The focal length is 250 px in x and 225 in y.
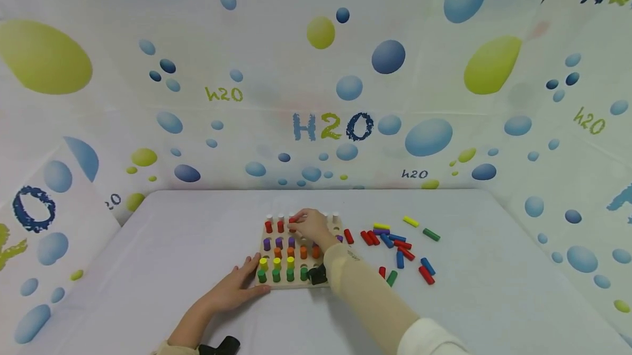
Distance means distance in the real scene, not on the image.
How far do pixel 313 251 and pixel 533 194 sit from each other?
58.5cm

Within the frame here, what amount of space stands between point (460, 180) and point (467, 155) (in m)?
0.104

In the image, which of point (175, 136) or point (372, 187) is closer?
point (175, 136)

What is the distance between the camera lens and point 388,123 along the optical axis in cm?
62.5

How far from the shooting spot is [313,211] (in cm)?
55.3

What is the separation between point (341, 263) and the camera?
38.4 cm

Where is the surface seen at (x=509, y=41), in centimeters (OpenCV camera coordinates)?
(39.0, -30.4, 49.1)

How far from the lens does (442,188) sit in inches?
30.79

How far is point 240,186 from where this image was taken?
76.3 centimetres

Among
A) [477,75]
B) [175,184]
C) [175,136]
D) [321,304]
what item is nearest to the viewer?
[321,304]

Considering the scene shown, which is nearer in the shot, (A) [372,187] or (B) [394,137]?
(B) [394,137]

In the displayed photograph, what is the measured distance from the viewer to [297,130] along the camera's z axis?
628mm

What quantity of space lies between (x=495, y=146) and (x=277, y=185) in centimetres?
64.1

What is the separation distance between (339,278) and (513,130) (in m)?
0.634

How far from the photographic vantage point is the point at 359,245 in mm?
585

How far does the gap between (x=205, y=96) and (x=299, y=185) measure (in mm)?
358

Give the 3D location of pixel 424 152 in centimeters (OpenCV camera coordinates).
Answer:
(30.4, -7.7, 69.4)

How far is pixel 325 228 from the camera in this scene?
0.512 meters

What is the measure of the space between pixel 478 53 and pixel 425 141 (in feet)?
0.790

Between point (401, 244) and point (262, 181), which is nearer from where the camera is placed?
point (401, 244)

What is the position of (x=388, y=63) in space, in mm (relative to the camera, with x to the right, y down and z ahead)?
(152, -263, 525)

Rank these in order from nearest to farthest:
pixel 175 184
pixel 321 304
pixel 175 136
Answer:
pixel 321 304
pixel 175 136
pixel 175 184

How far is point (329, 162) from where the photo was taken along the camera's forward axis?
2.351 ft
